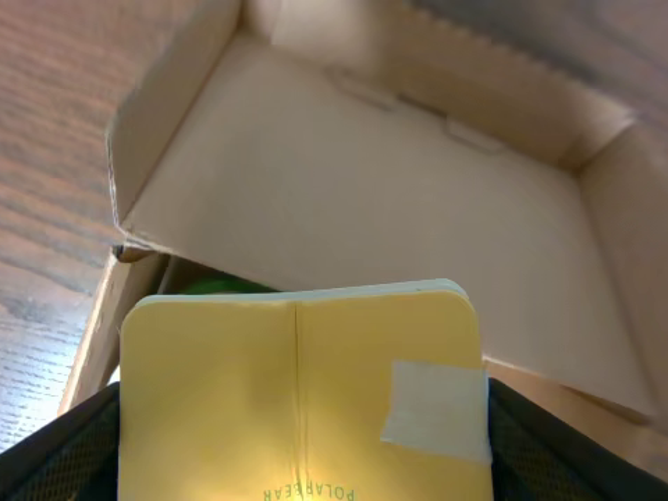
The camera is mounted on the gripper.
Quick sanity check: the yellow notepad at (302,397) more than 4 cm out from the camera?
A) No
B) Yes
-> B
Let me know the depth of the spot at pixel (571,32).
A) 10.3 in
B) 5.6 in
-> A
